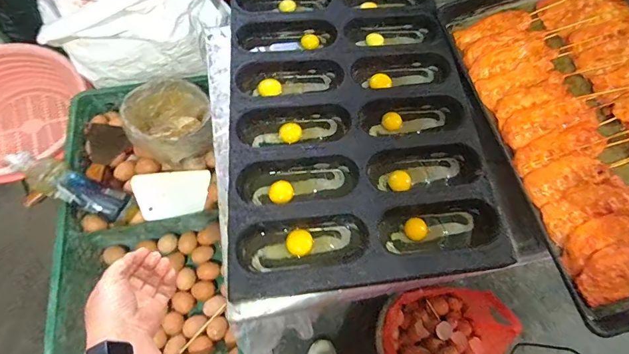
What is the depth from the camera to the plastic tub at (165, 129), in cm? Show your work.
Edge pixels: (122, 125), (212, 125)
Real size across the view ≈ 19.6 cm
Size in the image = 212 - 122 = 90 px
Focal length ≈ 380 px
Distance from the camera = focal length × real size / size in the image = 380 × 19.6 / 90 = 82.8 cm
